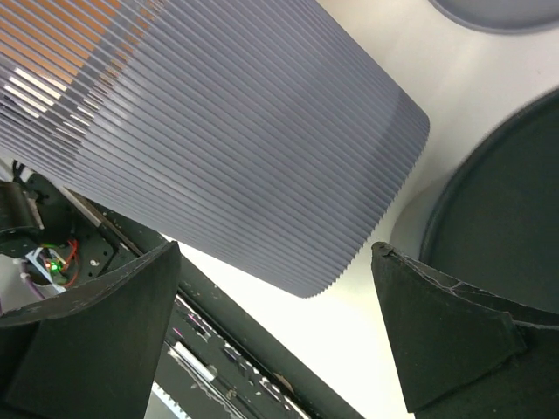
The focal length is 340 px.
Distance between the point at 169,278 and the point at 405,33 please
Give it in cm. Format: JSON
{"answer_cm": 44.2}
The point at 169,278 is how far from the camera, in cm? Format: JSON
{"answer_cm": 13.4}
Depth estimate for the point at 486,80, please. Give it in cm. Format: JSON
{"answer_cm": 40.8}
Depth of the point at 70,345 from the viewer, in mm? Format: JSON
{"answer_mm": 70}
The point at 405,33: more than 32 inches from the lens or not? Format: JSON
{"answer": false}
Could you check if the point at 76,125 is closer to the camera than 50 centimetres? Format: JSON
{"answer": true}
